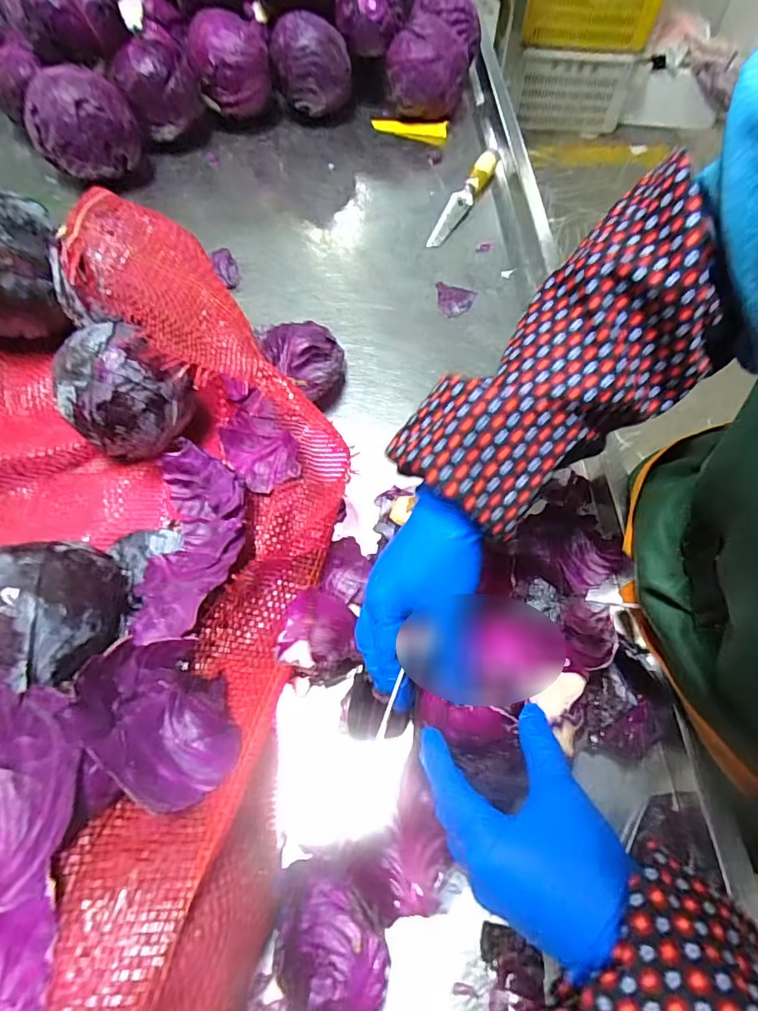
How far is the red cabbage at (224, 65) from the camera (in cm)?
73.2
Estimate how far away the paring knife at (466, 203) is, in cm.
68.6
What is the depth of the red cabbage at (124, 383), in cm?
44.8
